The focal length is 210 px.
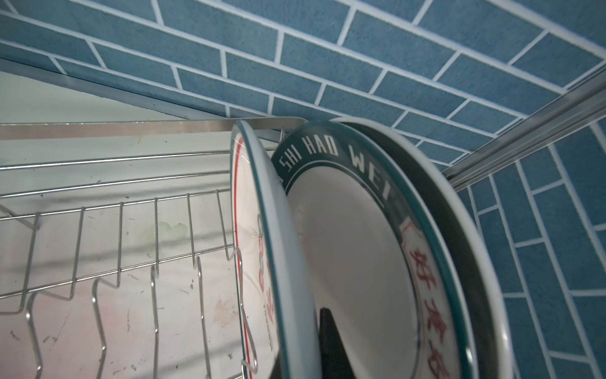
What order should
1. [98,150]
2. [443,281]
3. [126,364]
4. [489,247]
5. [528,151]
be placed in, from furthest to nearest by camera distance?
1. [489,247]
2. [528,151]
3. [98,150]
4. [126,364]
5. [443,281]

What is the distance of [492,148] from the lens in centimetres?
34.1

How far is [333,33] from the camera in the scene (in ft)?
0.737

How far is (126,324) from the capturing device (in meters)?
0.199

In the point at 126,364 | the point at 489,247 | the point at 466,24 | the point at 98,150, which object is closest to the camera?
the point at 126,364

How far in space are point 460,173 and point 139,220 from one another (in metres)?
0.501

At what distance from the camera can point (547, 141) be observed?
0.964 ft

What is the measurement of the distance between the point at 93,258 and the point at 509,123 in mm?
544

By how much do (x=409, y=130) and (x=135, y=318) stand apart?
1.347 feet

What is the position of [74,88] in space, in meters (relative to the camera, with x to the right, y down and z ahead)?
(-0.298, -0.132, 0.272)

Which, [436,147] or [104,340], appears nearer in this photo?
[104,340]

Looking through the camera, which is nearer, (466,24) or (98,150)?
(466,24)

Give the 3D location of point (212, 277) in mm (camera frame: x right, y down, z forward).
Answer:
(-104, 80, 233)

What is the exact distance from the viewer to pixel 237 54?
0.251 metres

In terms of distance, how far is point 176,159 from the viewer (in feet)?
0.892

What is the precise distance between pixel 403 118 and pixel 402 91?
47 millimetres

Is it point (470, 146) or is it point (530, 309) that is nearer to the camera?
point (530, 309)

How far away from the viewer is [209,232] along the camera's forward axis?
249mm

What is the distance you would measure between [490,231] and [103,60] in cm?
61.1

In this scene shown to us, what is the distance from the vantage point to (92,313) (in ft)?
0.642

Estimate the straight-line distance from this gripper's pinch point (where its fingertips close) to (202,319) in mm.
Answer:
174

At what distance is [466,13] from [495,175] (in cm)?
26.4

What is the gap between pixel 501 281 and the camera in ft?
1.073

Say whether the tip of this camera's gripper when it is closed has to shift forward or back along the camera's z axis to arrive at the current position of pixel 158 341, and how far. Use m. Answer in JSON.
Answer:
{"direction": "forward", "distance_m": 0.106}

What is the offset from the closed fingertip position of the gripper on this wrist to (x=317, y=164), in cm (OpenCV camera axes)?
(0.7, -6.9, 2.7)

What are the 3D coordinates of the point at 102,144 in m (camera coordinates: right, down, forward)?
(-0.245, -0.060, 0.253)

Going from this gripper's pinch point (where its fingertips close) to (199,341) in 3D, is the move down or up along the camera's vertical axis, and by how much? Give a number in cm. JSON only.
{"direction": "down", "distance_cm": 8.1}
